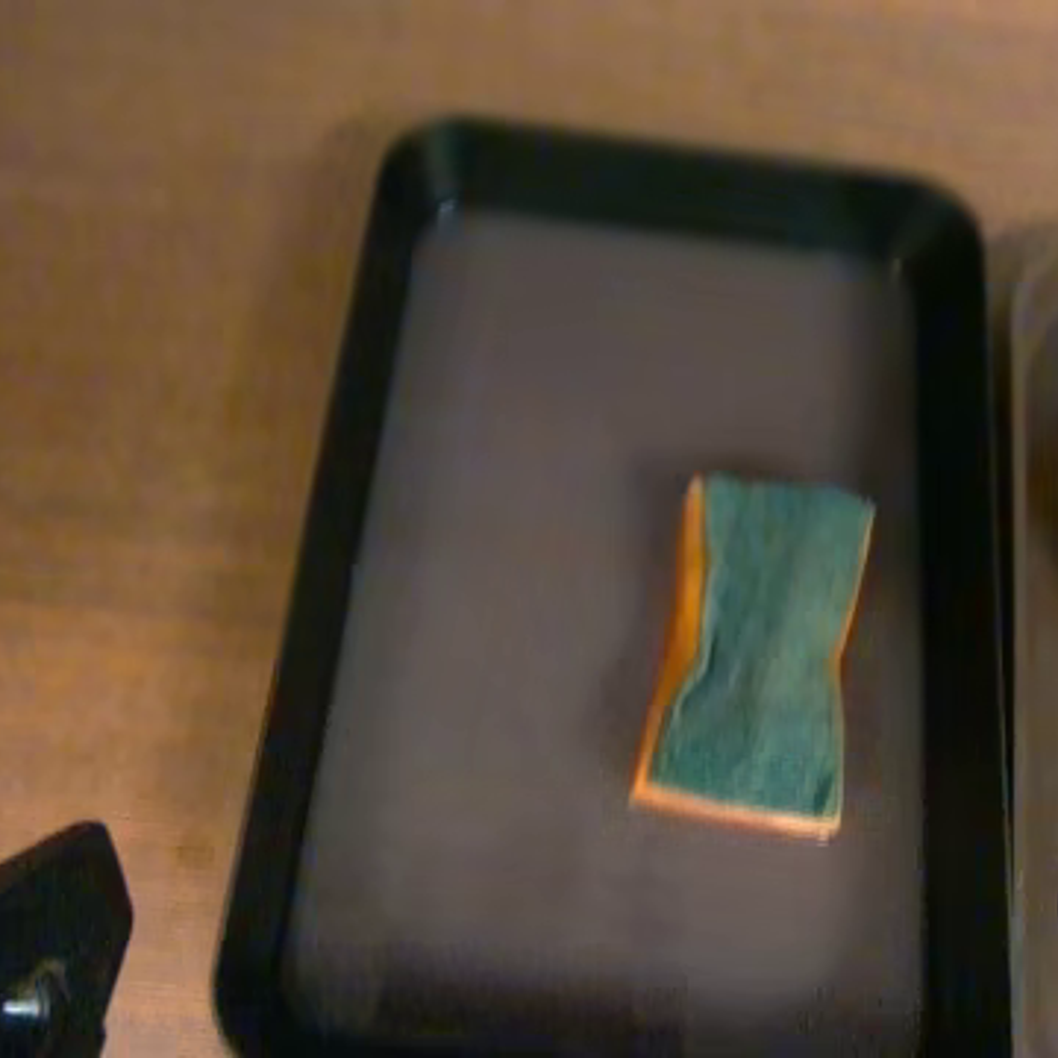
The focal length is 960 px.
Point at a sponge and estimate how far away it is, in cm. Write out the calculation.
Position in the image: (739, 753)
Endpoints: (733, 821), (794, 485)
Size in pixels = sqrt((794 - 733)**2 + (821 - 485)**2) = 341 px
Real size ~ 9.4 cm
Distance from the camera = focal length * real size / size in pixels = 960 * 9.4 / 341 = 26.5 cm
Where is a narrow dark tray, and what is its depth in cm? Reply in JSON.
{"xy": [648, 312], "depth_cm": 32.2}
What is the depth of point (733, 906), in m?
0.264
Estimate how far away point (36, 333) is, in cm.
30.7
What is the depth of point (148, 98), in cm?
34.0
